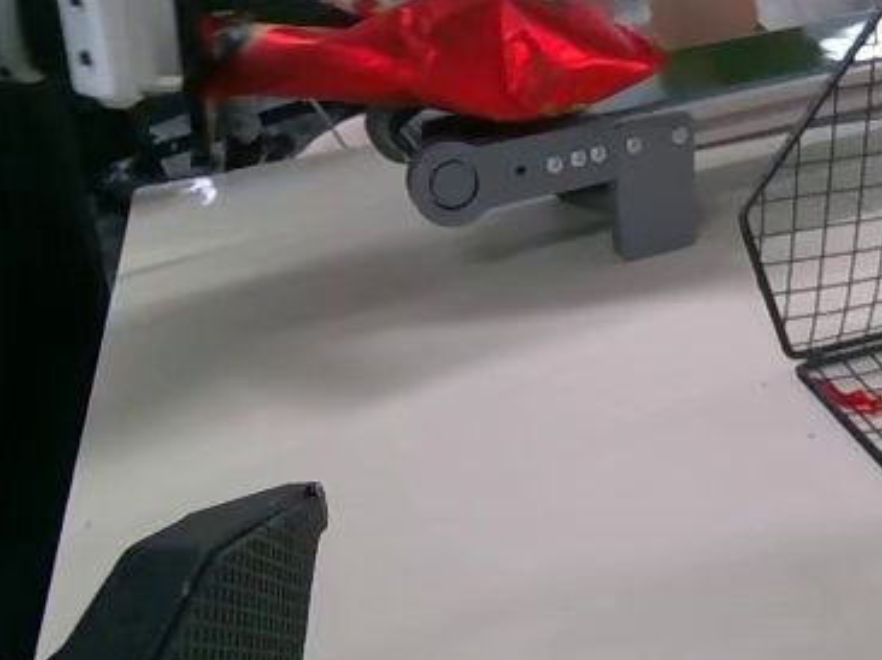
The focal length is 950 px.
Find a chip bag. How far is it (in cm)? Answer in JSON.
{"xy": [483, 44], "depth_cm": 40.8}
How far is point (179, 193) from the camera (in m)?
0.655
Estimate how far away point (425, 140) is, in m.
0.420
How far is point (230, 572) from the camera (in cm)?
7.6
